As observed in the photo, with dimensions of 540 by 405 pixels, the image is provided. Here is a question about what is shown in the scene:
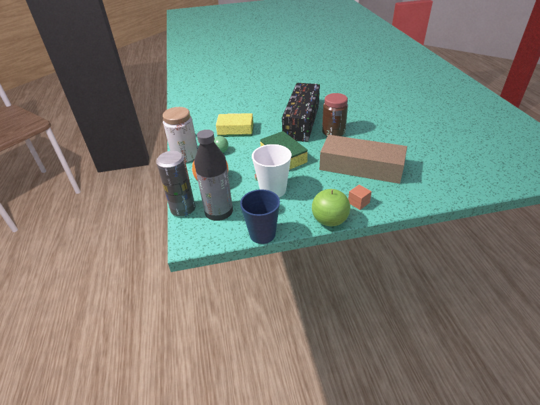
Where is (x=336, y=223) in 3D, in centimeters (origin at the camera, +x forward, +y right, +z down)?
(72.8, 12.7, 4.1)

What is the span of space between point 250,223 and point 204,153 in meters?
0.151

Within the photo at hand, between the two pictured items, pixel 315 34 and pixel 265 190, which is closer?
pixel 265 190

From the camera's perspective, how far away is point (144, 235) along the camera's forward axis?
1966 mm

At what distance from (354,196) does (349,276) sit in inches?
39.98

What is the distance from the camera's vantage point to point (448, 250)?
1.806 m

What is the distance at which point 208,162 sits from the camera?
2.277ft

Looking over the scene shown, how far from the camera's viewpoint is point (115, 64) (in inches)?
79.33

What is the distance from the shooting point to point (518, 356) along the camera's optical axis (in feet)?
4.631

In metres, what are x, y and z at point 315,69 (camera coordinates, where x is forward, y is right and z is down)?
(1.350, 0.161, -0.471)

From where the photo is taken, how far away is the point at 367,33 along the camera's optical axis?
1.613 meters

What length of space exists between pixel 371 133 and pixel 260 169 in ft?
1.287

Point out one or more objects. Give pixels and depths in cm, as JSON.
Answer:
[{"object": "box", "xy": [363, 158], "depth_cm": 83.9}, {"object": "cup", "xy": [262, 223], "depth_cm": 68.1}, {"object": "bottle", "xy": [212, 177], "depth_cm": 71.1}]

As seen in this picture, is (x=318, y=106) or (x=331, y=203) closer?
(x=331, y=203)

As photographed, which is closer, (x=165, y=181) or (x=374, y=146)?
(x=165, y=181)

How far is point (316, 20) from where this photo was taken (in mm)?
1778

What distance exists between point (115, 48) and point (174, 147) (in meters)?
1.416

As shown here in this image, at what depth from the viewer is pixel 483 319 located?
5.016 feet
